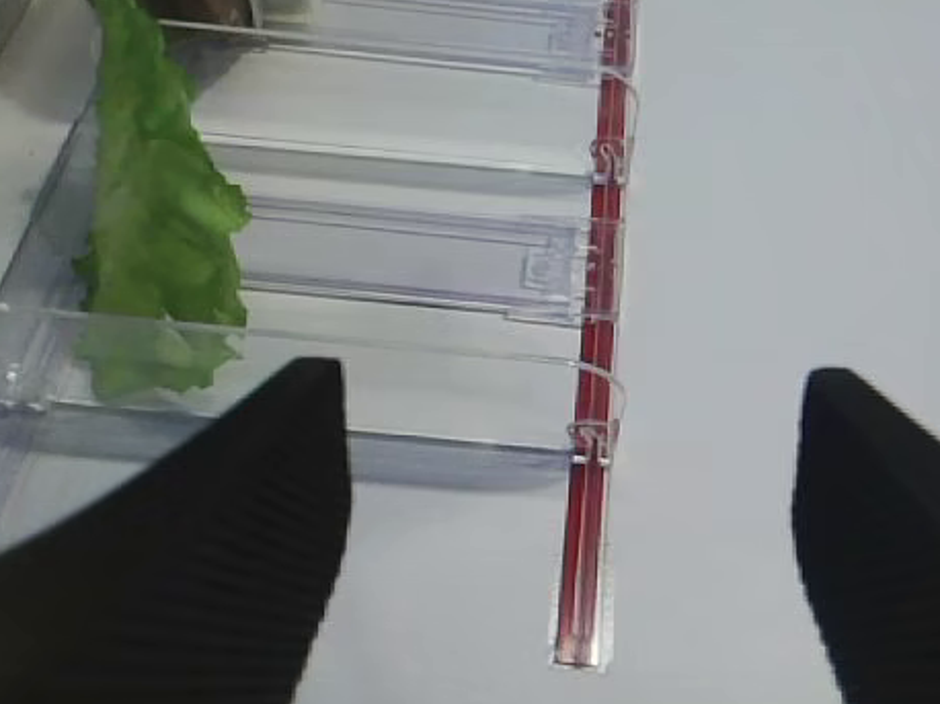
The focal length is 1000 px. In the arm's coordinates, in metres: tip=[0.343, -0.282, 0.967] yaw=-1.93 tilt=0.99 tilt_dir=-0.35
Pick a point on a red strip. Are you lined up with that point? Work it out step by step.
Red strip: at (577, 643)
Where the gripper would land if lowered straight down: (583, 681)
Error right in the image ≈ -0.001 m
Error up in the image ≈ 0.009 m
Image right, in the arm's axes = (cos(yaw), sin(yaw)) = (cos(-1.93), sin(-1.93)) = (-0.352, -0.936)
Image up, in the arm's axes = (-sin(yaw), cos(yaw)) = (0.936, -0.352)
Move = error right × image right + error up × image up = -0.001 × (-0.352, -0.936) + 0.009 × (0.936, -0.352) = (0.009, -0.002) m
Target = tip + move = (0.343, -0.282) + (0.009, -0.002) = (0.352, -0.284) m
Length of the move = √(0.009² + (-0.002)²) = 0.009 m
Lined up (within 0.02 m)? 0.009 < 0.02, so yes
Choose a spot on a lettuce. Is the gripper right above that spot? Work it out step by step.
Lettuce: at (159, 259)
Where the gripper would land if lowered straight down: (583, 681)
Error right in the image ≈ -0.111 m
Error up in the image ≈ 0.091 m
Image right, in the arm's axes = (cos(yaw), sin(yaw)) = (cos(-1.93), sin(-1.93)) = (-0.352, -0.936)
Image up, in the arm's axes = (-sin(yaw), cos(yaw)) = (0.936, -0.352)
Move = error right × image right + error up × image up = -0.111 × (-0.352, -0.936) + 0.091 × (0.936, -0.352) = (0.124, 0.072) m
Target = tip + move = (0.343, -0.282) + (0.124, 0.072) = (0.467, -0.210) m
Length of the move = √(0.124² + 0.072²) = 0.143 m
Lined up (within 0.02 m)? 0.143 ≥ 0.02, so no
